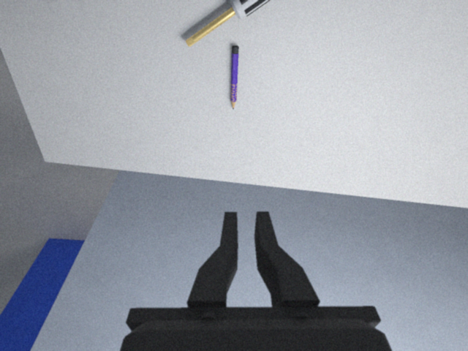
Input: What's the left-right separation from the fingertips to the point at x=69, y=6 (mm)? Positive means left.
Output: 198
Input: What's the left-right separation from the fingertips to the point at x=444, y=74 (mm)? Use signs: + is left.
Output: -312
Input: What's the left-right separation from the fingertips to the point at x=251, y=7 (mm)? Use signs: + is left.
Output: -16
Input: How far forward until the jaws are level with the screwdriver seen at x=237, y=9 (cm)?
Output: 24.1
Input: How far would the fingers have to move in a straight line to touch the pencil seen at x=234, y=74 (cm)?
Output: 26.0
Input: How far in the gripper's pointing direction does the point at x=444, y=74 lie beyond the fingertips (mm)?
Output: 281
